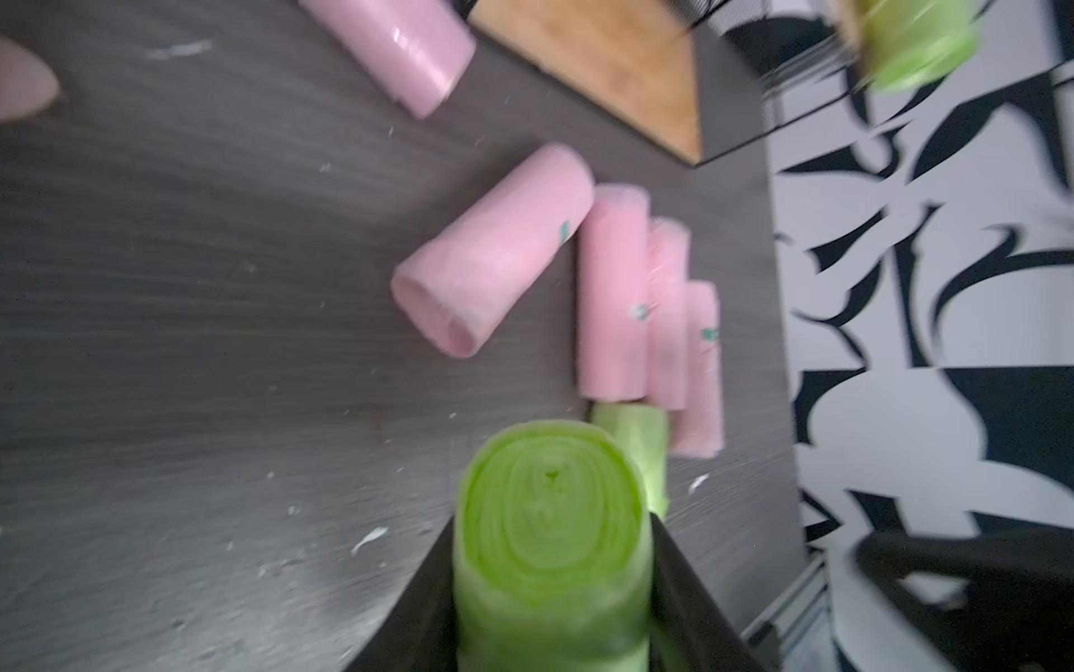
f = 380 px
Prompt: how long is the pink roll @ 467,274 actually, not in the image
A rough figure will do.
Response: Roughly 138 mm at its longest.

